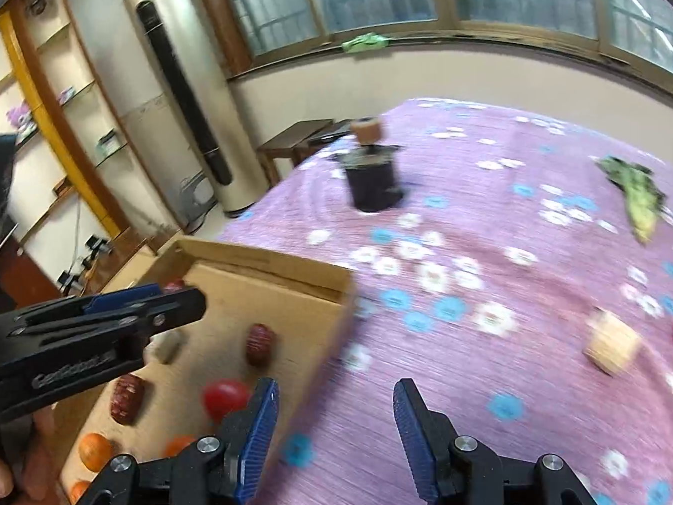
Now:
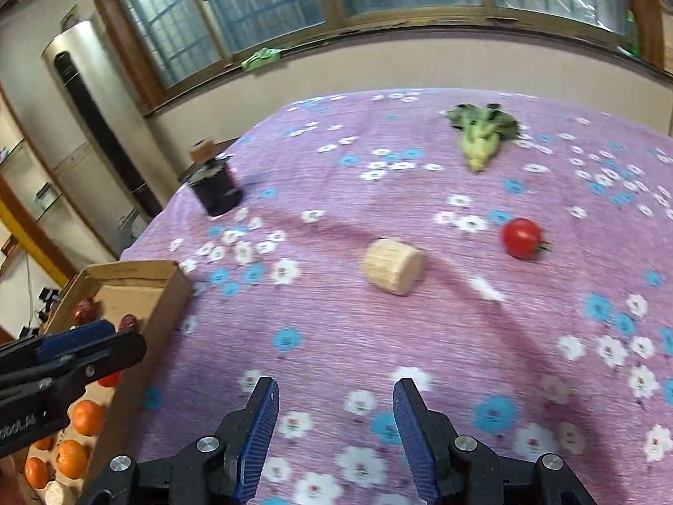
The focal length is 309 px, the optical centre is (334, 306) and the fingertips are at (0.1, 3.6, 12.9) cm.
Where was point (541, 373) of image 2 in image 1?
out of view
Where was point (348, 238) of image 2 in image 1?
[559, 296]
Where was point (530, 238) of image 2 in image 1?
out of view
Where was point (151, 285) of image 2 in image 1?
[287, 285]
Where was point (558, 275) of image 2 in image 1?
out of view
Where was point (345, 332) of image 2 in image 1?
[564, 408]
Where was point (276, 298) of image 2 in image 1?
[486, 351]
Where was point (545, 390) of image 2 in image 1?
out of view
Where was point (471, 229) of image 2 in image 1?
[651, 312]
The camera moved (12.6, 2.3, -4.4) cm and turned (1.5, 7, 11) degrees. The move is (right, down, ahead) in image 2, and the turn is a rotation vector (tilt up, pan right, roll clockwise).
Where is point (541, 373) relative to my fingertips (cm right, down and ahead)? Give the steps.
Same point in image 1: out of view, so can't triangulate
Depth by eye ≈ 13.7 cm
Right of the camera ≈ 11.2 cm
Down from the camera ≈ 3.6 cm
Offset = (right, down, depth) − fingertips = (11.2, 3.6, 13.7) − (0.1, 3.6, 12.9) = (11.1, 0.0, 0.8) cm
Is that point where the fingertips would close? no
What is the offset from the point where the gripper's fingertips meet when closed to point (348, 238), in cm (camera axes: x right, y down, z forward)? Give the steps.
Same point in image 1: (559, 296)
Lens distortion: too large to triangulate
Depth by eye ≈ 24.4 cm
Right of the camera = (x − centre x) × depth / focal length = (348 − 334) × 24.4 / 309 = 1.1 cm
Down from the camera = (y − centre y) × depth / focal length = (238 − 306) × 24.4 / 309 = -5.4 cm
Offset = (right, down, depth) − fingertips = (1.1, -5.4, 24.4) − (0.1, 3.6, 12.9) = (1.0, -9.0, 11.5) cm
Is that point where the fingertips would close? no
